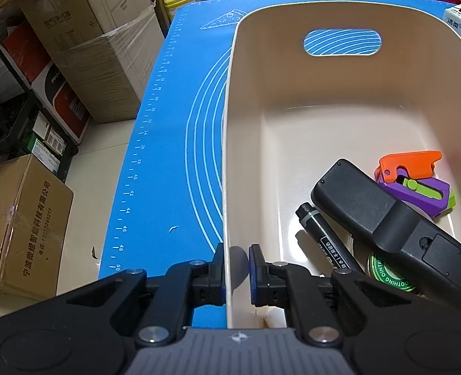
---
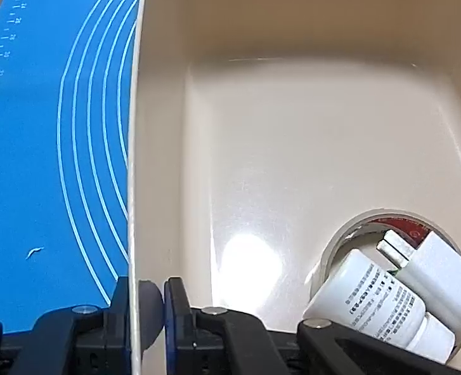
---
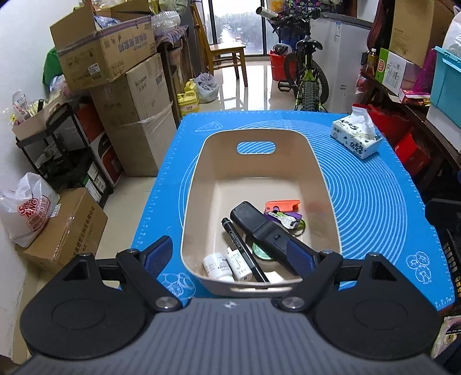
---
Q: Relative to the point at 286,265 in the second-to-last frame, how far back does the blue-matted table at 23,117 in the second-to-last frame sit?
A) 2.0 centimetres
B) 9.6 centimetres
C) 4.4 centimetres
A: C)
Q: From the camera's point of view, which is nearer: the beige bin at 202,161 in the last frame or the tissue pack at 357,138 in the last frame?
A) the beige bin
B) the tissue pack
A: A)
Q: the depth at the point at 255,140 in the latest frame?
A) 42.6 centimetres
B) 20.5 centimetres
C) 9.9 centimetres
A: A)
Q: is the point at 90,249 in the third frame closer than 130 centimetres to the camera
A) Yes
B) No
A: A)
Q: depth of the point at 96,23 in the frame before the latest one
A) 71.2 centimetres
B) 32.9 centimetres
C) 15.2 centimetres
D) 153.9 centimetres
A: B)
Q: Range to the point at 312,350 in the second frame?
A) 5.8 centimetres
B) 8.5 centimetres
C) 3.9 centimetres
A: B)
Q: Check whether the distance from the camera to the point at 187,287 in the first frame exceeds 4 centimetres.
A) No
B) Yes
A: B)
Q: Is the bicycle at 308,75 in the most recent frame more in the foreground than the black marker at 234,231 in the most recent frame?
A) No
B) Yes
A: A)
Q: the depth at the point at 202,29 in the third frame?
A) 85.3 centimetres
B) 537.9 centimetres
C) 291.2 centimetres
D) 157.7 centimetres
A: D)
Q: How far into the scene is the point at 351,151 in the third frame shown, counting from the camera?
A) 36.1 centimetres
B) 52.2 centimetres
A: B)
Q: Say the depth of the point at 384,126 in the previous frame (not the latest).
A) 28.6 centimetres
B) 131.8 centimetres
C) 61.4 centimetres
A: A)
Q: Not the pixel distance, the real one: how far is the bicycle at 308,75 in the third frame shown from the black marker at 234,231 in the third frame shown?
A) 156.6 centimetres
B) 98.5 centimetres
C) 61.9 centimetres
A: B)
